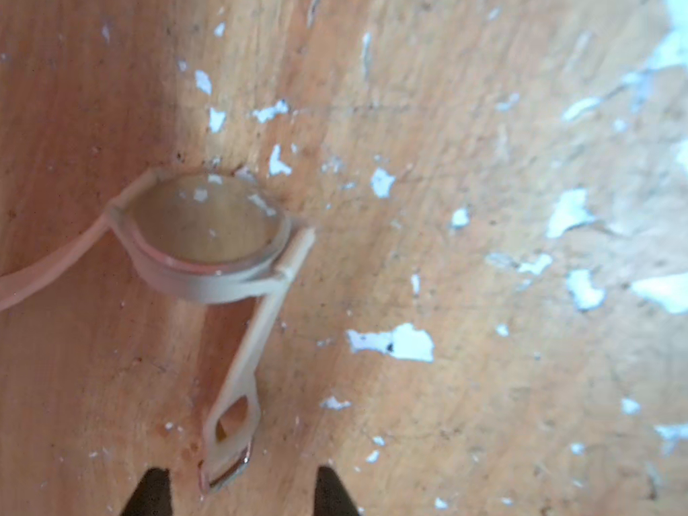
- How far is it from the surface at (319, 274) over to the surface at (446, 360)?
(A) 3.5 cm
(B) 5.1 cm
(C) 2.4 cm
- A
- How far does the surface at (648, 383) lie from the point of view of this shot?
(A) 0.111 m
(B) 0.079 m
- A
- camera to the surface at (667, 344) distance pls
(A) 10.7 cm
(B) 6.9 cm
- A
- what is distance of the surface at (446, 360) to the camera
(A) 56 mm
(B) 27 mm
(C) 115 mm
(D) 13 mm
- C
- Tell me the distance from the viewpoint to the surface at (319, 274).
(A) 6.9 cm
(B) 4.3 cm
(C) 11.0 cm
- C
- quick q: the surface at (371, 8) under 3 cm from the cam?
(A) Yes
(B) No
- B
